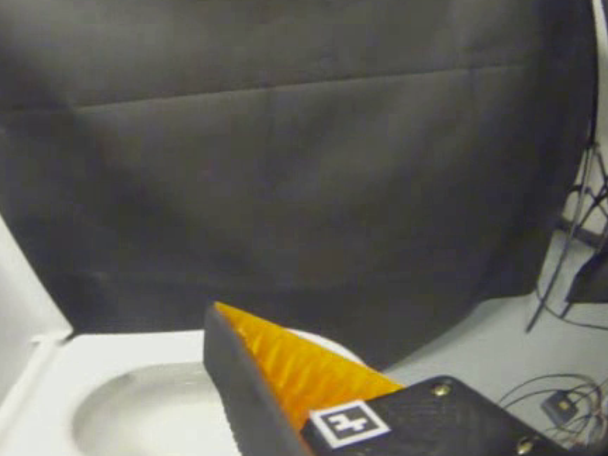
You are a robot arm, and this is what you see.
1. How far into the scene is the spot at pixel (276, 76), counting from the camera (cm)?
~72.1 cm
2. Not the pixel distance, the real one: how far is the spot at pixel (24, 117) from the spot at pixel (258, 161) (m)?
~0.429 m
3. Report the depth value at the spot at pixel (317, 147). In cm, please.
~78.0 cm
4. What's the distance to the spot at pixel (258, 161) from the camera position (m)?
~0.775 m
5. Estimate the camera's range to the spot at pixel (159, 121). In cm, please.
~72.2 cm
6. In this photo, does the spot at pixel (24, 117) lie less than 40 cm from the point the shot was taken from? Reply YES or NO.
NO
